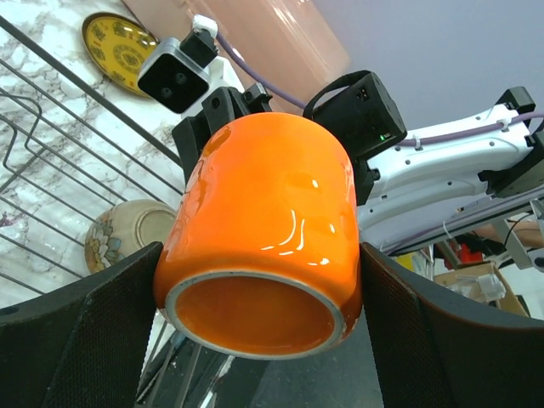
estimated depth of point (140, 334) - 5 in
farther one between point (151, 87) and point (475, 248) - point (475, 248)
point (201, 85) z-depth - 10 in
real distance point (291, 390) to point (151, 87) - 18 in
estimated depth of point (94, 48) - 19 in
